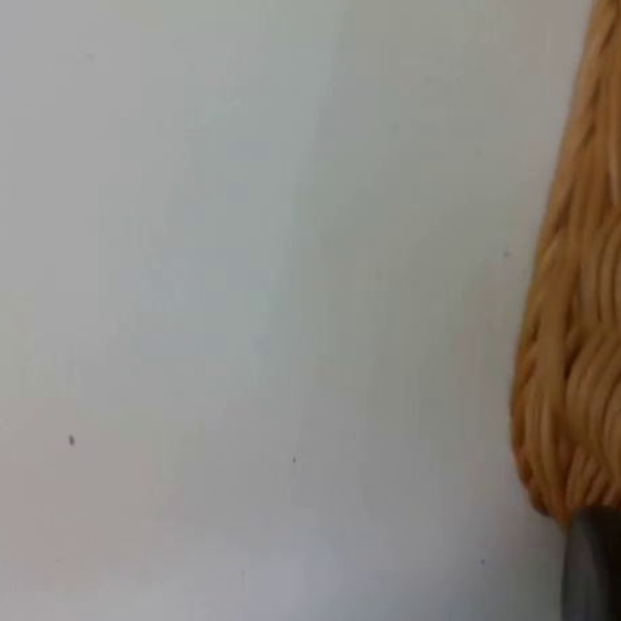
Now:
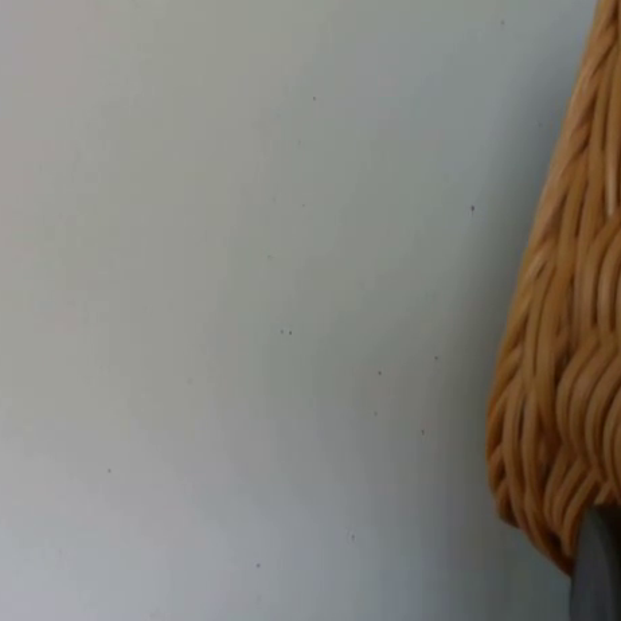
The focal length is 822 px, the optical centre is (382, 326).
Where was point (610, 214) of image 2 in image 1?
moved
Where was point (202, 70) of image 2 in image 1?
out of view
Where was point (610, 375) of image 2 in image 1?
moved
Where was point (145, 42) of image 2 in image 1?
out of view
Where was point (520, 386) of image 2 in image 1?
moved
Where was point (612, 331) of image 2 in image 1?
moved
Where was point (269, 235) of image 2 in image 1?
[497, 115]
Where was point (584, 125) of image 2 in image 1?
moved
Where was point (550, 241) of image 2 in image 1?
moved
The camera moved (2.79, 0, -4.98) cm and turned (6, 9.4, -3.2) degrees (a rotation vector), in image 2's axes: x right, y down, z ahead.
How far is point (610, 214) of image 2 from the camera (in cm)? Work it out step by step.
Same point in image 1: it moved, so can't triangulate
Estimated depth ≈ 15.6 cm
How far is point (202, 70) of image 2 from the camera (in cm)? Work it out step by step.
Same point in image 1: out of view, so can't triangulate
Estimated depth ≈ 20.9 cm
